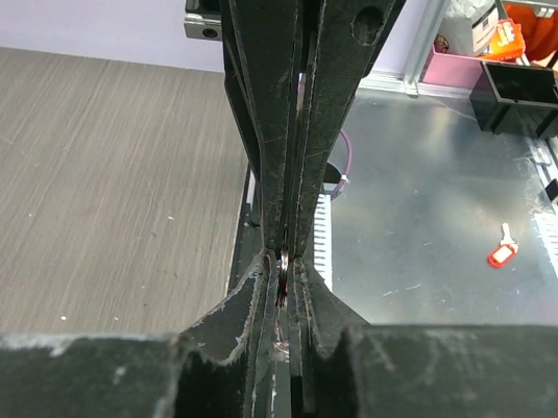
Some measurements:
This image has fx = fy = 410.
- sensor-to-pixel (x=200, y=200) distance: 614 millimetres
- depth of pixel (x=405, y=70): 818 millimetres
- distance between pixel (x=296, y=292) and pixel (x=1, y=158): 687 millimetres
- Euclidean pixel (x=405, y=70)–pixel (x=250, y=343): 845 millimetres
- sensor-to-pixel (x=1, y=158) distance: 633 millimetres
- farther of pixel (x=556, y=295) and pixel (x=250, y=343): pixel (x=556, y=295)
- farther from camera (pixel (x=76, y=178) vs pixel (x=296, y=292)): pixel (x=76, y=178)
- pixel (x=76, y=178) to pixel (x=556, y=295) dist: 719 millimetres
